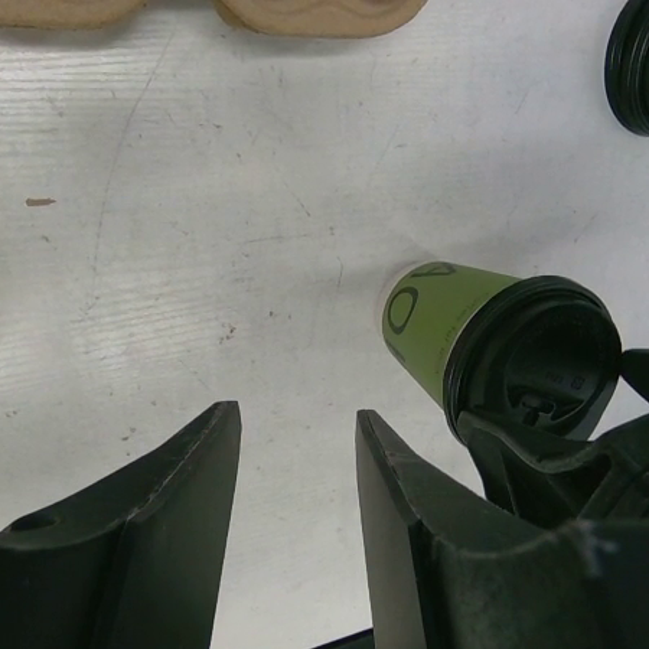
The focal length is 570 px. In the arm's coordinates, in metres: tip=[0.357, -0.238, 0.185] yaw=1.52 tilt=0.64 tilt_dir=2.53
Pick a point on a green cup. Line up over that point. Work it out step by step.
Green cup: pixel (527, 349)
Spot straight below the gripper: (191, 280)
Gap right in the image ~ 0.123 m
Gap up in the image ~ -0.015 m
Image right, in the arm's axes = (cos(yaw), sin(yaw)) = (cos(1.52), sin(1.52)) = (0.051, 0.999)
Image up, in the arm's axes = (-sin(yaw), cos(yaw)) = (-0.999, 0.051)
Move = gap right * image right + gap up * image up = 0.123 * (0.051, 0.999) + (-0.015) * (-0.999, 0.051) = (0.021, 0.122) m
New position = tip + move = (0.357, -0.238) + (0.021, 0.122) = (0.378, -0.116) m
Length of the move = sqrt(0.021**2 + 0.122**2) = 0.124 m
Lined up before the move (within 0.02 m)? 0.124 >= 0.02, so no
